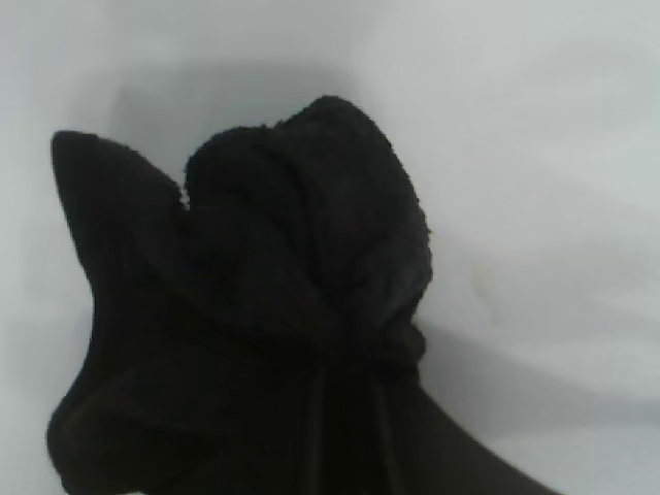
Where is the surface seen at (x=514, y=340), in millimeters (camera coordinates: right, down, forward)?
(46, 27, 137)

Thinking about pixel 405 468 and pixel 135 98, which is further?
pixel 135 98

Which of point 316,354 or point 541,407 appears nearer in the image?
point 316,354

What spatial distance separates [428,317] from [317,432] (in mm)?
69

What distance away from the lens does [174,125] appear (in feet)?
0.548

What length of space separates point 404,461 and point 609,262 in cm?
8.8

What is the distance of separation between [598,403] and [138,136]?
0.152 m

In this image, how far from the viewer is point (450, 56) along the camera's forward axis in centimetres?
14.7

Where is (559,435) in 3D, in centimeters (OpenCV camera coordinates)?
(5.6, 5.0, 13.2)

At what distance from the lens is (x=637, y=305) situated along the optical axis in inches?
5.12

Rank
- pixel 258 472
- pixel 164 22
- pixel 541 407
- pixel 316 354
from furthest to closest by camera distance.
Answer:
pixel 164 22 → pixel 541 407 → pixel 316 354 → pixel 258 472

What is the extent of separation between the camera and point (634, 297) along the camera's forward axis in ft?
0.428

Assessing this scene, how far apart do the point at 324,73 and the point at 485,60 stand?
0.147ft

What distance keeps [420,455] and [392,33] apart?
11.8cm

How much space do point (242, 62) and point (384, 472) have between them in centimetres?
13.0

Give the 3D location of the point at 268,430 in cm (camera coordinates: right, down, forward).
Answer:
(-1.0, 2.9, 8.0)

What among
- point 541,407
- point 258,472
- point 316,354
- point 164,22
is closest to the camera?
point 258,472

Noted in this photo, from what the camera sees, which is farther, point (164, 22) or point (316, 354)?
point (164, 22)

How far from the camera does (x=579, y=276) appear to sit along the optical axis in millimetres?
134

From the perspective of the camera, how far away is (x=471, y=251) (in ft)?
0.463

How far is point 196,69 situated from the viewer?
166 mm

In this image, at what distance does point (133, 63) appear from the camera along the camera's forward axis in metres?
0.172

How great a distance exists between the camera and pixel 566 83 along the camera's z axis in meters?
0.139
